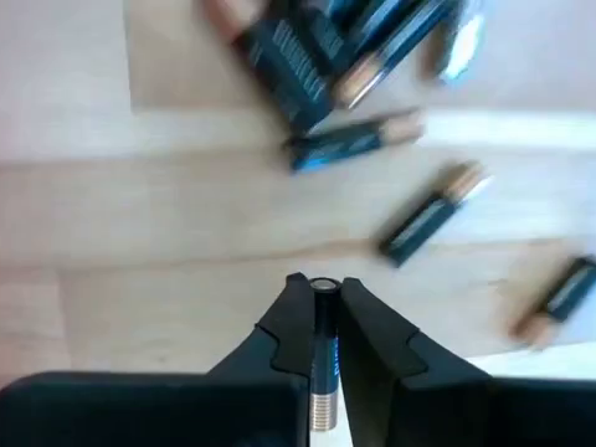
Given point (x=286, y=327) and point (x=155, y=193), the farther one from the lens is point (x=155, y=193).
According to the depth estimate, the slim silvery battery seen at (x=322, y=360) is 9.4 cm from the camera.
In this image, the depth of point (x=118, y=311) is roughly 12.5 cm.
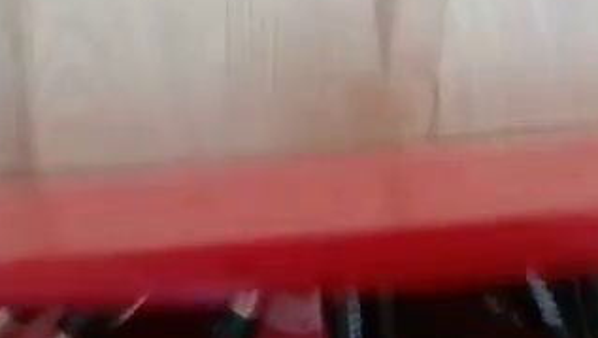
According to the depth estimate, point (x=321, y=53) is 13.6 cm from the camera.
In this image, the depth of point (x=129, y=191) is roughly 13.7 cm.
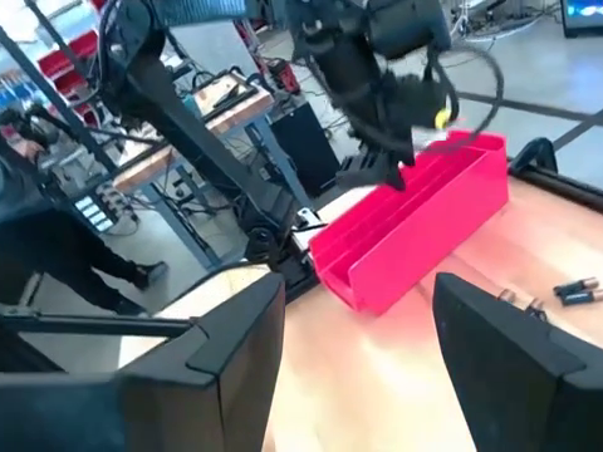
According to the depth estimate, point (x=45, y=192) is 183.9 cm from the camera.
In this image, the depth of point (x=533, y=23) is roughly 342.5 cm.
